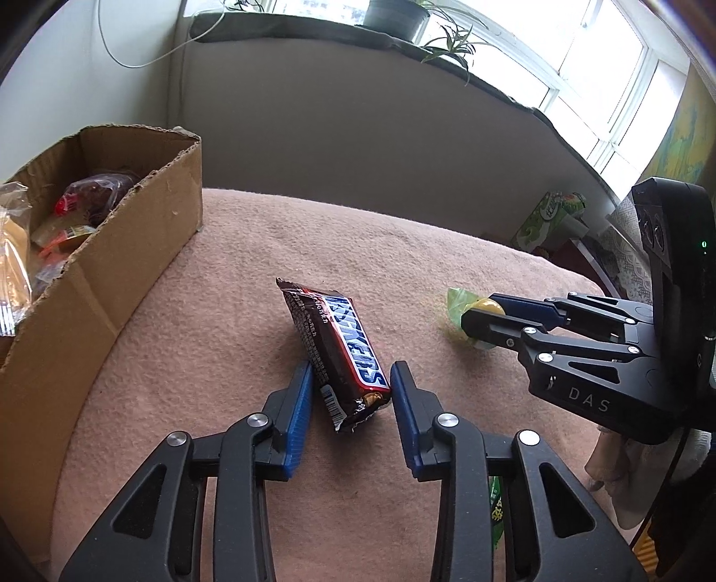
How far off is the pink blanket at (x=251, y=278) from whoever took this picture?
The pink blanket at (x=251, y=278) sits 6.0 inches from the camera.

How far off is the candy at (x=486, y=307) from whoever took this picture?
The candy at (x=486, y=307) sits 6.0 inches from the camera.

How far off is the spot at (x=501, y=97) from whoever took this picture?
The spot at (x=501, y=97) sits 18.2 inches from the camera.

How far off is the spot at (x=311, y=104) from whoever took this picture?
The spot at (x=311, y=104) sits 18.7 inches from the camera.

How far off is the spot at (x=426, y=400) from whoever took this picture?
The spot at (x=426, y=400) sits 3.5 inches from the camera.

